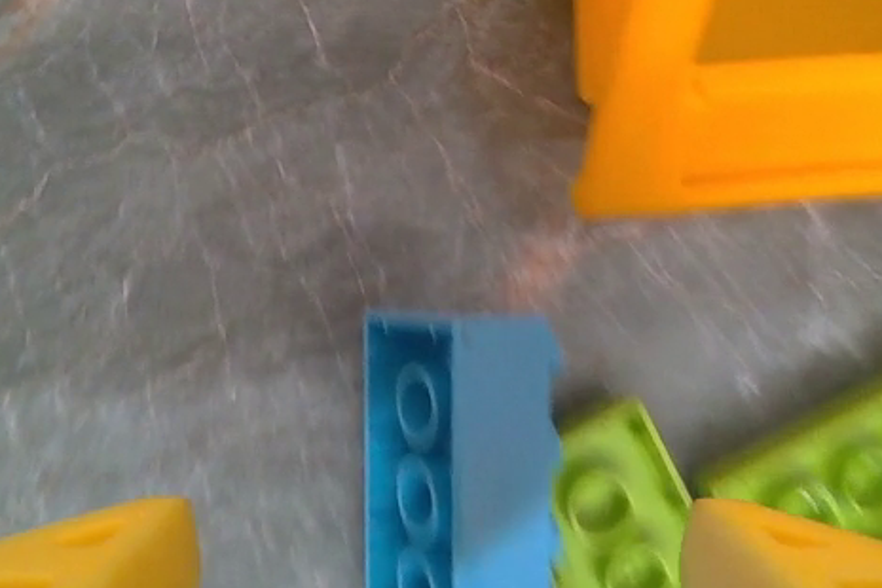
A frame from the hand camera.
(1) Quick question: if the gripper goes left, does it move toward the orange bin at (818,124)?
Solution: nope
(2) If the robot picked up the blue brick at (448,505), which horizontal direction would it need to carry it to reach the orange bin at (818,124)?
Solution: right
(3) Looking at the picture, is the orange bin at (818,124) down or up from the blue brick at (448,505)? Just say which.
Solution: up
